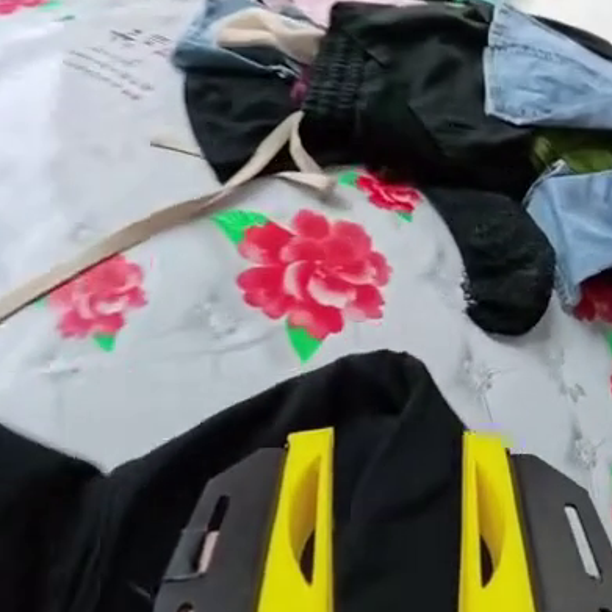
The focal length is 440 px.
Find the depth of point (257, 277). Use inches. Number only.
20.2
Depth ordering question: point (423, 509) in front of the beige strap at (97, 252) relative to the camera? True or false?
True.
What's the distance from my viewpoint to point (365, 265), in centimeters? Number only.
57.1
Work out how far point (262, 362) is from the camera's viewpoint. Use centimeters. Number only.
45.3
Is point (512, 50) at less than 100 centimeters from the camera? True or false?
True.
